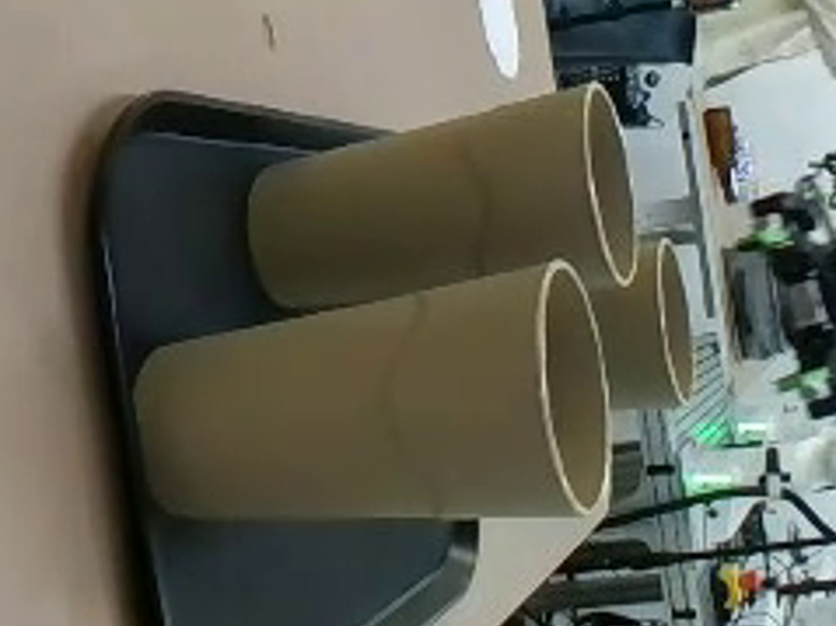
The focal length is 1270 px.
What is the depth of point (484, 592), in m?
0.778
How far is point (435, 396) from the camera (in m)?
0.384
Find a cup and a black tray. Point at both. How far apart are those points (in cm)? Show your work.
Cup: at (449, 400), depth ≈ 38.3 cm
Black tray: at (271, 617), depth ≈ 50.9 cm
Difference across the image ≈ 13.7 cm
Depth difference = 50.9 - 38.3 = 12.6 cm
Distance = √(difference across the image² + depth difference²) = √(13.7² + 12.6²) = 18.6 cm
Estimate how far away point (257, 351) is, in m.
0.421
